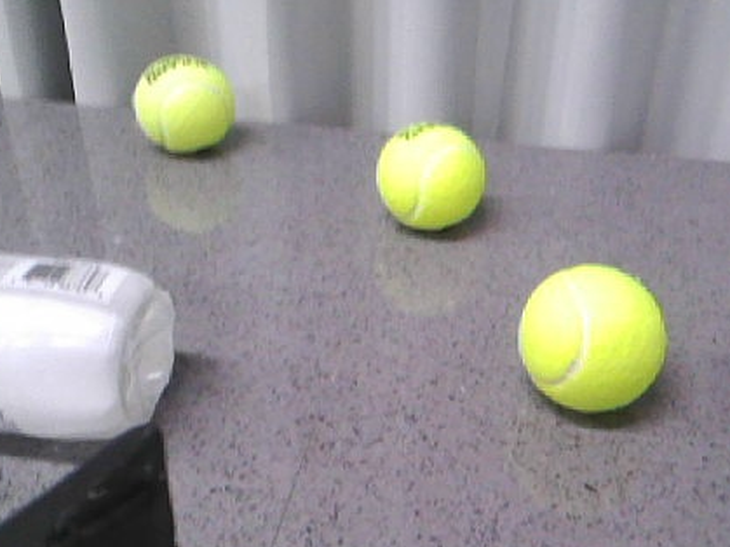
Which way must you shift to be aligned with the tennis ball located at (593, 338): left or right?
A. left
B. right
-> B
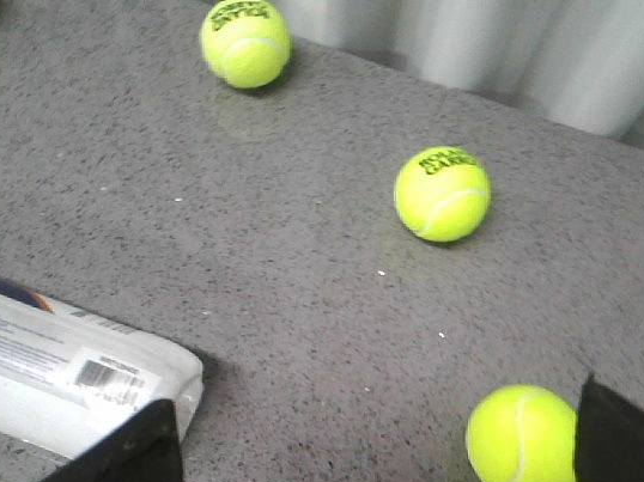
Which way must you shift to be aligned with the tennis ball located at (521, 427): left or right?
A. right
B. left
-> A
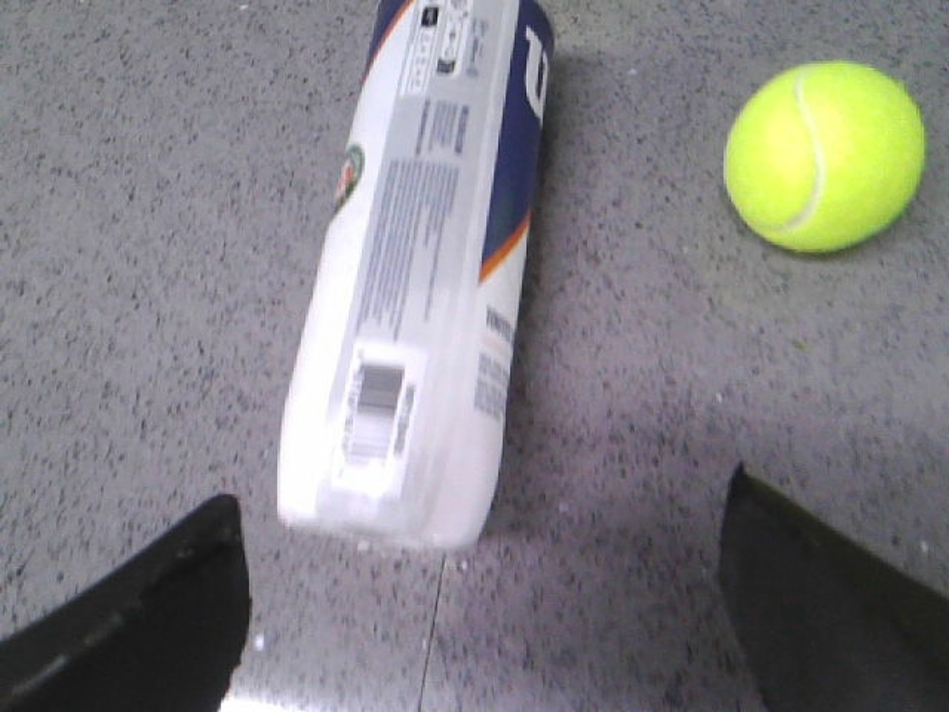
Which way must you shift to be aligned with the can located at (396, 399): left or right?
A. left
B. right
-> A
